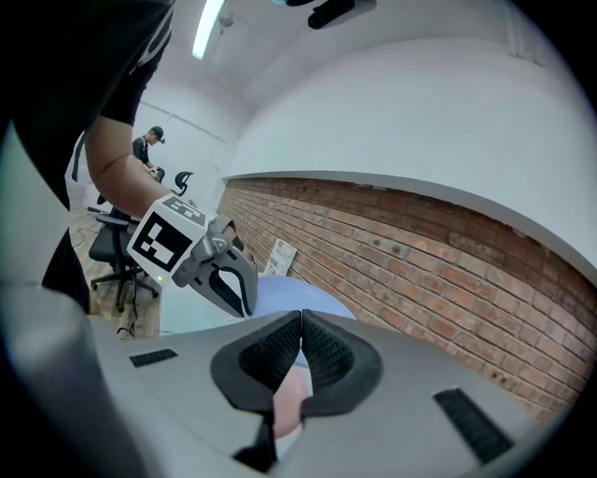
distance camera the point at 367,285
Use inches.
21.1 inches
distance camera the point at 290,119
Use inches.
44.7 inches
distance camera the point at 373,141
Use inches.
19.8 inches
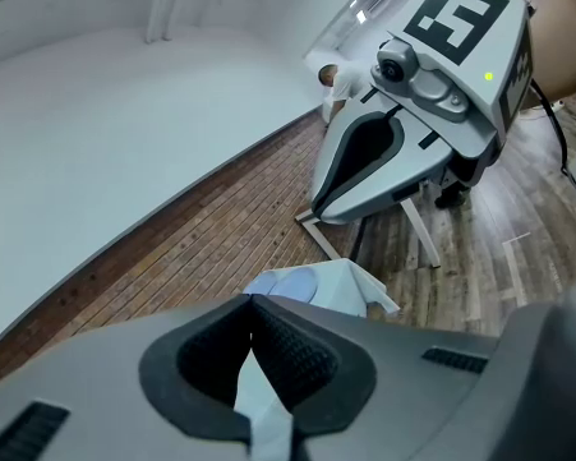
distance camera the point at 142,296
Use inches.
30.3 inches
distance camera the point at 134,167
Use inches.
29.6 inches
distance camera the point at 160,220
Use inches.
36.0 inches
